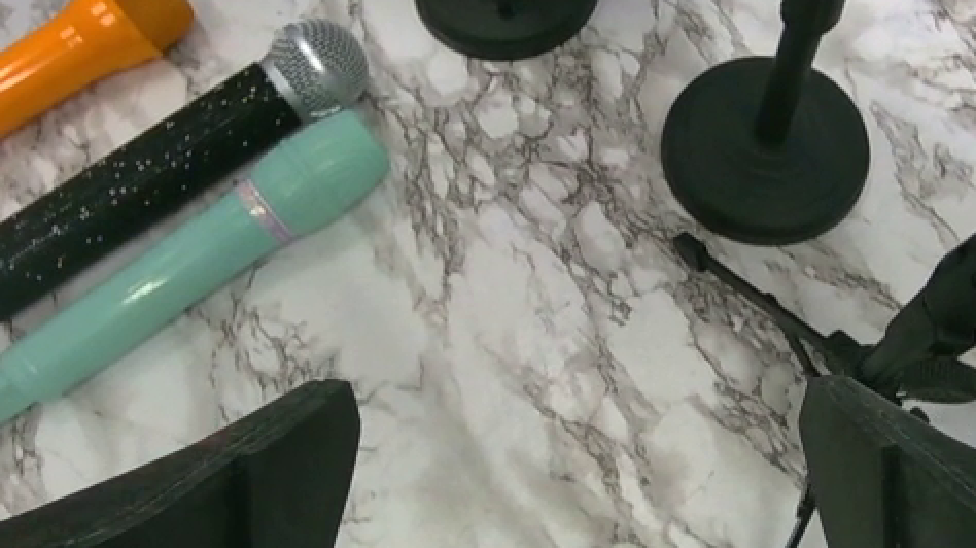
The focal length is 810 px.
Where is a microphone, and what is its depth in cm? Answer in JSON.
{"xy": [309, 75], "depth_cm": 40.9}
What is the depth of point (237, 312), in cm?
40.8
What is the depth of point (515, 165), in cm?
43.6
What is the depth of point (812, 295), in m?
0.407
